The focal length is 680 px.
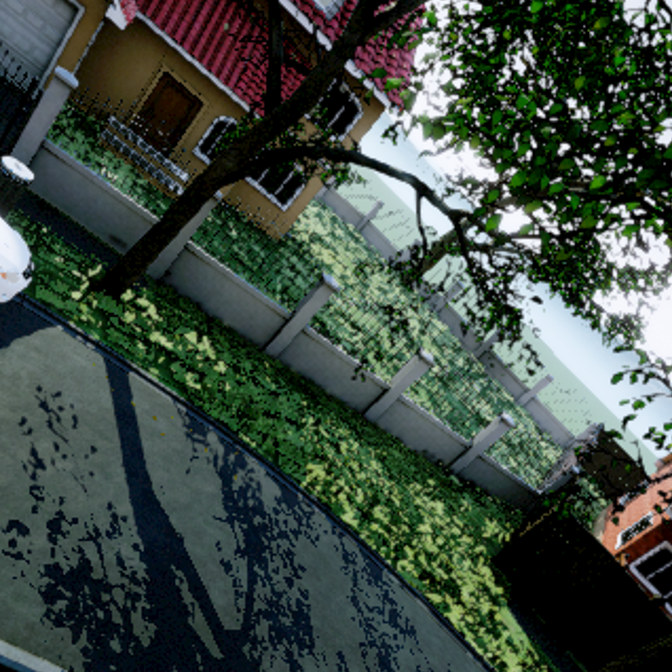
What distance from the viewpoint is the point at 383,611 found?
1226 centimetres

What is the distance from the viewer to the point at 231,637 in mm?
8779

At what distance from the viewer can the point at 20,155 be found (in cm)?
1458

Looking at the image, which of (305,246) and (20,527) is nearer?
(20,527)

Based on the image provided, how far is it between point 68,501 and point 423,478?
41.0ft

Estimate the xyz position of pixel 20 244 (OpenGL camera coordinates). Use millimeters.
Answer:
(-5354, 1496, -11348)

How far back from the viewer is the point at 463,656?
1321 cm

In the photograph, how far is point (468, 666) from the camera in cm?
1298

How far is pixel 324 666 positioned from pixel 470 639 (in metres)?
5.22

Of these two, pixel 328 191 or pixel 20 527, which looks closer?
pixel 20 527

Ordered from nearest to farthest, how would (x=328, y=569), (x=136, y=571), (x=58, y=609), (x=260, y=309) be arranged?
(x=58, y=609), (x=136, y=571), (x=328, y=569), (x=260, y=309)

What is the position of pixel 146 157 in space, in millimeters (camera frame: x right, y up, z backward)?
(-6078, 5466, -22180)

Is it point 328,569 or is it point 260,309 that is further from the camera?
point 260,309

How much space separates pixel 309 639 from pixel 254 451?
4.37m

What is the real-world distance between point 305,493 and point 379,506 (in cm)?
273

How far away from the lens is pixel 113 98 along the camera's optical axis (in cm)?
2213

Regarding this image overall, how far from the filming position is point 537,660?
15.4 m

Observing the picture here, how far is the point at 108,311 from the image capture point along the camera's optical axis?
13.4 metres

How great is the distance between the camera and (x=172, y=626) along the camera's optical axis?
8.14 m

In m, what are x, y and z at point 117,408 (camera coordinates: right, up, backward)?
(-3.73, -1.27, -11.13)

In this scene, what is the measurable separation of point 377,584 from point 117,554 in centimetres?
615

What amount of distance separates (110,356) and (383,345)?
621 inches

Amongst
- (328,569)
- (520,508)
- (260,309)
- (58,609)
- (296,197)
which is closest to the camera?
(58,609)
